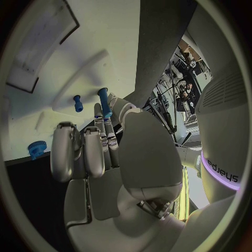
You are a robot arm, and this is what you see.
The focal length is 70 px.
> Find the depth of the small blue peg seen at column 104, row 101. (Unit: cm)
12.4 cm
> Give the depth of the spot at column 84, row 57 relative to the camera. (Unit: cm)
6.1 cm
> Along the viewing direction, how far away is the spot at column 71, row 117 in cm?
13.3 cm
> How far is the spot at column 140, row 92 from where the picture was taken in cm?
28.4 cm
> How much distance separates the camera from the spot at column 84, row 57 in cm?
6.1 cm
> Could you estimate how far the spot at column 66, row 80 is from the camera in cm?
6.7 cm
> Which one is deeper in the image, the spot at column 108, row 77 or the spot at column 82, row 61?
The spot at column 108, row 77
